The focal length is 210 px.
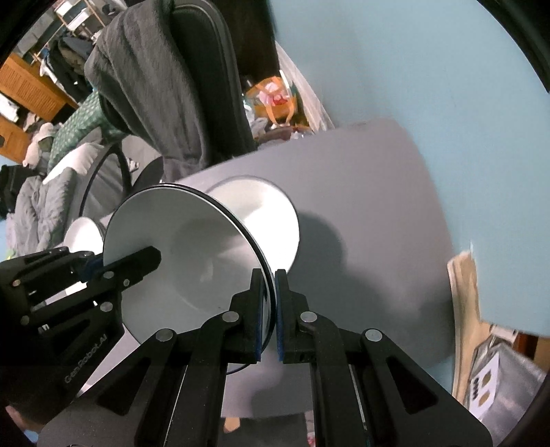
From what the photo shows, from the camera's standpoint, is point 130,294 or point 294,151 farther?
point 294,151

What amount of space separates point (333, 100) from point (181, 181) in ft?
1.54

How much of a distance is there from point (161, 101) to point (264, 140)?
0.52 meters

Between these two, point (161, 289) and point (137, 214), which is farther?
point (161, 289)

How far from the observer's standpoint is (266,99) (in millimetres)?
802

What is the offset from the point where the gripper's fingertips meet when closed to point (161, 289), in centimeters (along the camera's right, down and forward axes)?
(-8.2, 1.4, 1.2)

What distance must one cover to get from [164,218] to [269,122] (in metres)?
0.80

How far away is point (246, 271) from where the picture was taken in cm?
14.2

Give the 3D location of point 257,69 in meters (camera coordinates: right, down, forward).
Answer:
(-0.050, -0.768, 0.855)

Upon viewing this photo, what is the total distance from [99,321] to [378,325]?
0.932 feet

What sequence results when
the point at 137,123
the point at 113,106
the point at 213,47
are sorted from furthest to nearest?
the point at 137,123 > the point at 113,106 > the point at 213,47

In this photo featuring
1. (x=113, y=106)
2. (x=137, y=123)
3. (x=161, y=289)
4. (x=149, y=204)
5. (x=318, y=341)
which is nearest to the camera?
(x=318, y=341)

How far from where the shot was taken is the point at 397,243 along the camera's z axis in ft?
0.78

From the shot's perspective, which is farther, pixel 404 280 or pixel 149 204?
pixel 404 280

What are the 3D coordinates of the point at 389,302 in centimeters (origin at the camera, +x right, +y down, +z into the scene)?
(15.8, 10.3, 22.7)

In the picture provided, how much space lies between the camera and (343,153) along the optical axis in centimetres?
27.1

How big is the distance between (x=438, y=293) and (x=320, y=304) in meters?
0.18

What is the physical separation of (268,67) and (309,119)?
14.53 inches

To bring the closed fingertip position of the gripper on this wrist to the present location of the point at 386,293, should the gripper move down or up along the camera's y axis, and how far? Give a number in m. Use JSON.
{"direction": "down", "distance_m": 0.054}

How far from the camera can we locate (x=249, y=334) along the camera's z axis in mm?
72

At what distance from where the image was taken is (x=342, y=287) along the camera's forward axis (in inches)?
9.53

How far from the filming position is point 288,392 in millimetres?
223

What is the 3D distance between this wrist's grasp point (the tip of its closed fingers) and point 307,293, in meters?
0.14

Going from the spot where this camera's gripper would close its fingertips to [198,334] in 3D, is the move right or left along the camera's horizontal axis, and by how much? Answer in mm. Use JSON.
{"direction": "left", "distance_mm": 26}

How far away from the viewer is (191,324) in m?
0.14

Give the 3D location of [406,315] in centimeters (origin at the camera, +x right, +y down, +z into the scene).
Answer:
(18.5, 12.3, 21.8)

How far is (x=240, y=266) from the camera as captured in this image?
0.471ft
